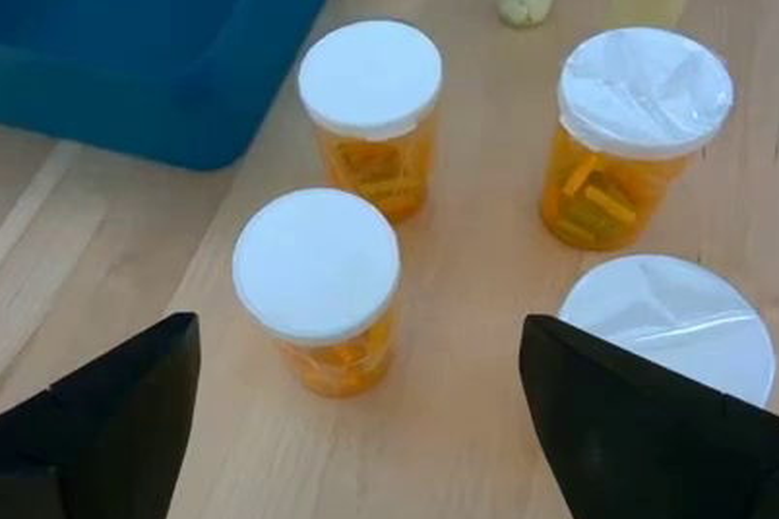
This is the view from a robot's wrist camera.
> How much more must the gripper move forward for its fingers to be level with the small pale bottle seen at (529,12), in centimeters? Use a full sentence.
The gripper's remaining advance to be level with the small pale bottle seen at (529,12) is 21 cm.
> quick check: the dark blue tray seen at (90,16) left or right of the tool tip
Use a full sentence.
Relative to the gripper, the dark blue tray is on the left.
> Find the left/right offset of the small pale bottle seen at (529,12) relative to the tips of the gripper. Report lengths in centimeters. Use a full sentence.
Centering the tool tip on the small pale bottle seen at (529,12) calls for a sideways translation of 10 cm to the right.
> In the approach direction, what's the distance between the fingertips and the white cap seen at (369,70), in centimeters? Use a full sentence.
Along where the gripper points, the separation between its tips and the white cap seen at (369,70) is 11 cm.
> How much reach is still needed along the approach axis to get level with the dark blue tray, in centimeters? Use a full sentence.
In the gripper's forward direction, the gap from the tips to the dark blue tray measures 27 cm.
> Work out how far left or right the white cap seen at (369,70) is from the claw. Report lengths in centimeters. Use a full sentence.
Centering the tool tip on the white cap seen at (369,70) calls for a sideways translation of 1 cm to the right.
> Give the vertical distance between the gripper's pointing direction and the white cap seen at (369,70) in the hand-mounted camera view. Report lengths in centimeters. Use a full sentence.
The vertical component of the white cap seen at (369,70)'s offset from the gripper axis, in the wrist image, is 4 cm up.
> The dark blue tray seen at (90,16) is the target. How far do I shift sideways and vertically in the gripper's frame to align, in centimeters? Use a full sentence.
In the end effector's frame, pointing the fingers straight at the dark blue tray seen at (90,16) calls for a shift of 13 cm to the left and 6 cm up.
